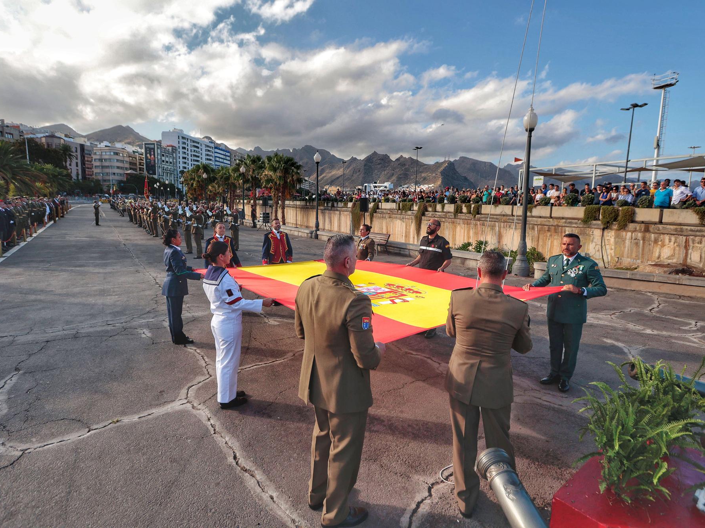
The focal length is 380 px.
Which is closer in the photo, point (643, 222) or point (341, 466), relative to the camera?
point (341, 466)

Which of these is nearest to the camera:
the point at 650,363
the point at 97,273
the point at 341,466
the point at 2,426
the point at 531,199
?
the point at 341,466

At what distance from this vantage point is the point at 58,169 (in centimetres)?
7489

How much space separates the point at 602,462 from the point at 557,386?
338 cm

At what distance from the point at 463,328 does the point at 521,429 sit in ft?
6.98

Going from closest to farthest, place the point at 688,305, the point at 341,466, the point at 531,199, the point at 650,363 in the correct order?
the point at 341,466 < the point at 650,363 < the point at 688,305 < the point at 531,199

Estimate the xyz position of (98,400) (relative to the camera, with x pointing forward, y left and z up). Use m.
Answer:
(4.63, 3.13, -1.69)

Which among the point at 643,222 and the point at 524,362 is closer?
the point at 524,362

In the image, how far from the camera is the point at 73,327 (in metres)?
7.15

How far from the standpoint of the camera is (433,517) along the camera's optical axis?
3.02 meters

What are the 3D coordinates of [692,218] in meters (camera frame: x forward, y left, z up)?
(11.93, -10.61, 1.41)

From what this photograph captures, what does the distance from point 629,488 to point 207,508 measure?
294 cm

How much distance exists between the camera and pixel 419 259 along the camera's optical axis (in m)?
8.12

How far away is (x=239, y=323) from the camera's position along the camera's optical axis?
452cm

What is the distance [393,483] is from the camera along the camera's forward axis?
3.37m

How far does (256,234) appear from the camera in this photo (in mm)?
29720

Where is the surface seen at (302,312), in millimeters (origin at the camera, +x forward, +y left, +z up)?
(2900, 389, -373)

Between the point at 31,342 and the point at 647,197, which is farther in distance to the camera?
the point at 647,197

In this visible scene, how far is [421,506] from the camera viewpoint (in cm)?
314

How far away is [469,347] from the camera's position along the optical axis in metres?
2.98

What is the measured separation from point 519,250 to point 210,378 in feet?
38.0

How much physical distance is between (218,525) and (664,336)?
8.46m

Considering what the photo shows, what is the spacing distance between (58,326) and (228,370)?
16.3 feet
